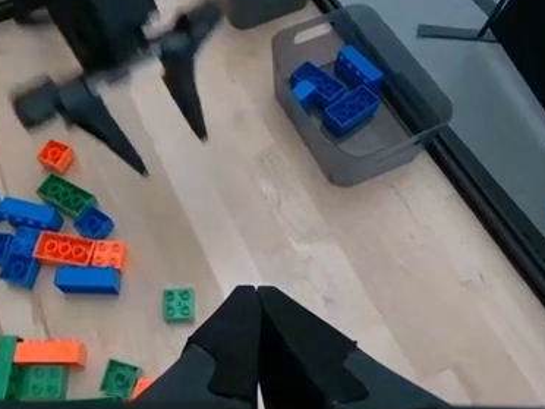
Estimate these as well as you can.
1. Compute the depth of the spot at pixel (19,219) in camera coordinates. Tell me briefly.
50.4 cm.
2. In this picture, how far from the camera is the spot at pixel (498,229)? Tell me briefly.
Approximately 55.2 cm.
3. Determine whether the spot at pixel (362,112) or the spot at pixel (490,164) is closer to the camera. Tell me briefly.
The spot at pixel (362,112), it seems.
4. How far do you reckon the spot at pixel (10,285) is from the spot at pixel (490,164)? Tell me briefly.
Around 147.3 cm.
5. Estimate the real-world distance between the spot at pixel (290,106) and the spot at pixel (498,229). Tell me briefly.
Approximately 27.3 cm.
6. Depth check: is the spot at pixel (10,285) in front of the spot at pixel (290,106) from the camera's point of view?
yes
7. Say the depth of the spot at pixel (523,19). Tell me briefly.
Maybe 166.0 cm.
